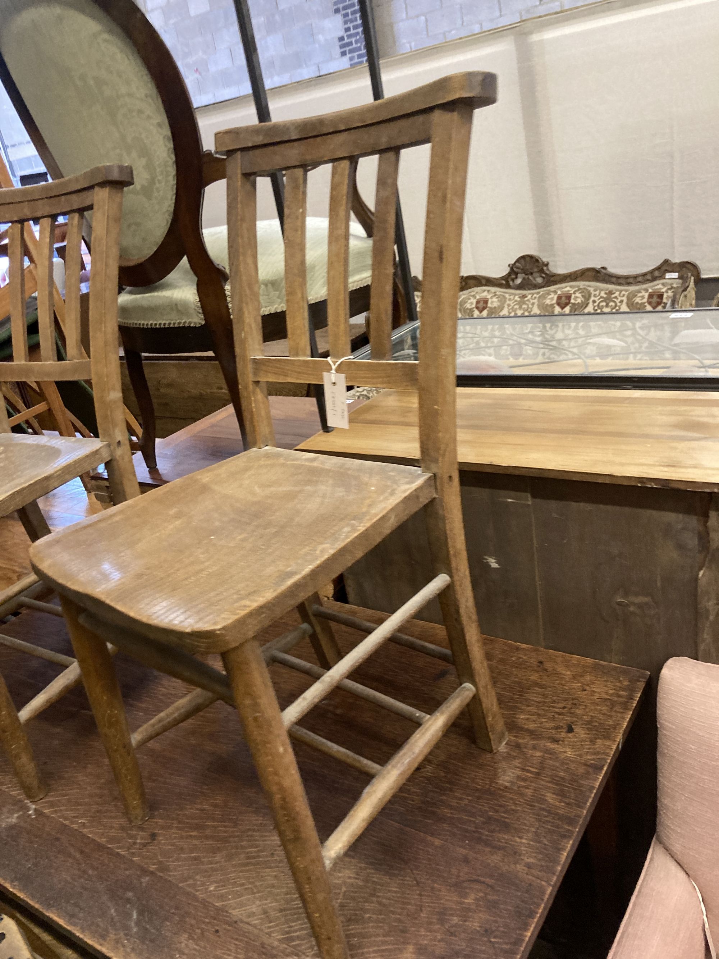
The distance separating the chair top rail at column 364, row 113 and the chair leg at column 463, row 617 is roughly 24.4 inches.
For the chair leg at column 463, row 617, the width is 1.6 inches.
